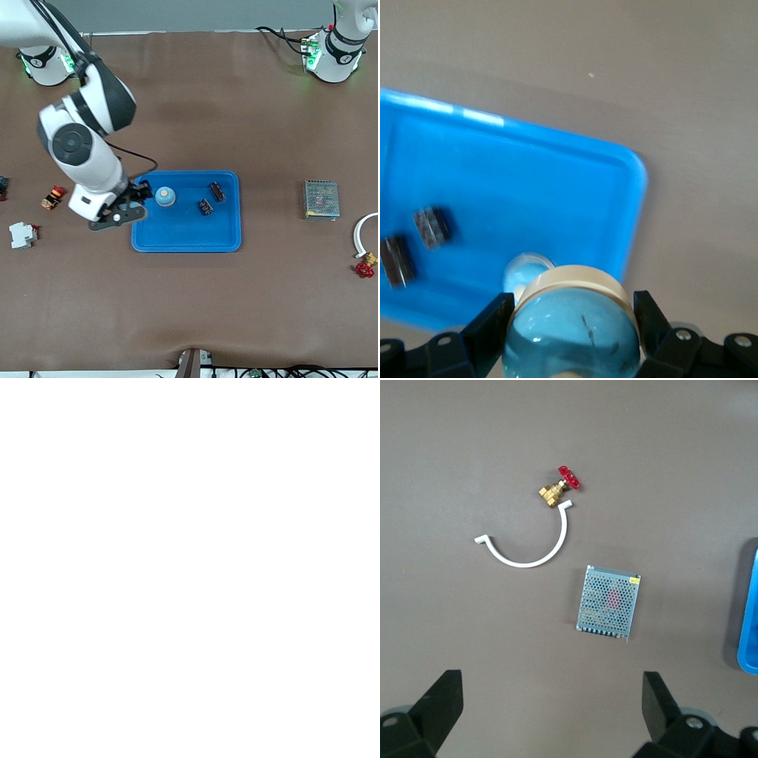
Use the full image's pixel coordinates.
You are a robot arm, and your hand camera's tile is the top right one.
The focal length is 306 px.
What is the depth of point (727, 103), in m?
0.329
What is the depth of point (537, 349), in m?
0.112
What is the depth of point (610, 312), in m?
0.122
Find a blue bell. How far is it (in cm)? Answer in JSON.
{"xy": [573, 332], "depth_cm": 11.4}
